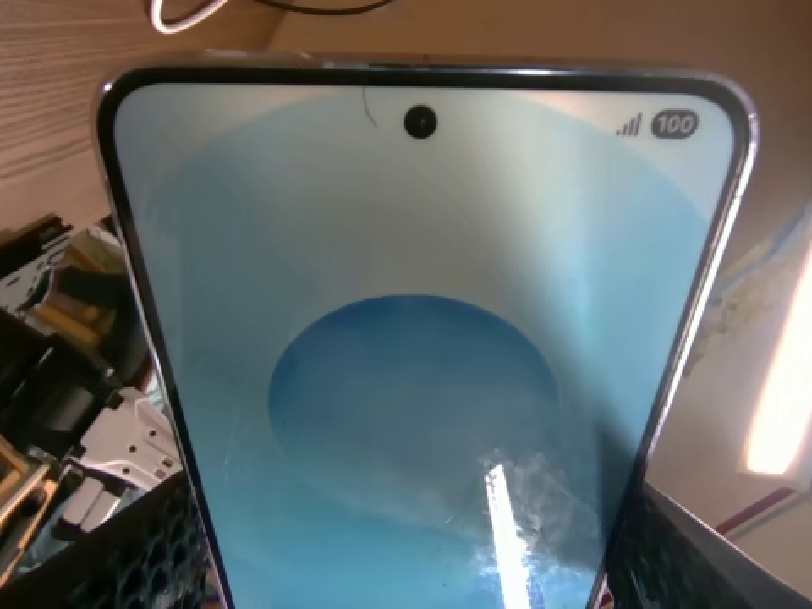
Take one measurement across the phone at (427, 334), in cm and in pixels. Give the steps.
Actual span ≈ 7.5 cm
Edge pixels: (149, 334), (692, 334)
Apparent span = 692 − 149 = 543 px
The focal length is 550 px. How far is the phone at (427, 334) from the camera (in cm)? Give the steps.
Depth = focal length × actual span / apparent span = 550 × 7.5 / 543 = 7.6 cm
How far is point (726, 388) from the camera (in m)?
2.381
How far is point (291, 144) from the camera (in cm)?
6.5
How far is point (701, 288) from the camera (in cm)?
7.0
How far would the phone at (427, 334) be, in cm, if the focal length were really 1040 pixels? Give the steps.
Depth = focal length × actual span / apparent span = 1040 × 7.5 / 543 = 14.4 cm
